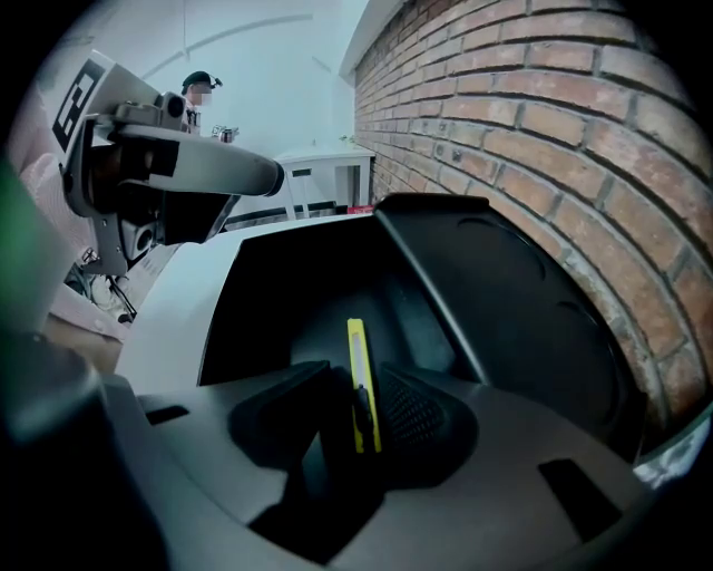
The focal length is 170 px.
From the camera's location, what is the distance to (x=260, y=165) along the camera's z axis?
0.232ft

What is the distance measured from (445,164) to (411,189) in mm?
196

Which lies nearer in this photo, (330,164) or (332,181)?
(330,164)

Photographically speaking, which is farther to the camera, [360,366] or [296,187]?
[296,187]

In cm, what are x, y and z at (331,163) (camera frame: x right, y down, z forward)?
(-15.3, -66.9, 82.2)

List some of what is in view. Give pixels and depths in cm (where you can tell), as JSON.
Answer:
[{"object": "open black plastic box", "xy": [261, 301]}, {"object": "slim yellow utility knife", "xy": [357, 344], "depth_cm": 11.8}]

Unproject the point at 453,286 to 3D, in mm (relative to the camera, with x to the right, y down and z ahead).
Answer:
(51, 2, 82)

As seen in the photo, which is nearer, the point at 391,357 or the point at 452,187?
the point at 391,357

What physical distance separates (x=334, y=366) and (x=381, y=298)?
0.237 feet

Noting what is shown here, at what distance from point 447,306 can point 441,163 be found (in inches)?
18.64

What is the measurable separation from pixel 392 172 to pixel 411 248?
2.458ft

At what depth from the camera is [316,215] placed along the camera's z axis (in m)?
1.785

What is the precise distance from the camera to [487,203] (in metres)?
0.150

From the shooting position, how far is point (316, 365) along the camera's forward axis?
92mm

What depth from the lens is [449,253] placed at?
3.91 inches

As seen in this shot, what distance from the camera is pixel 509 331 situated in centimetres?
6.3

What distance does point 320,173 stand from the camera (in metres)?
1.556

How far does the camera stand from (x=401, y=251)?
4.07 inches
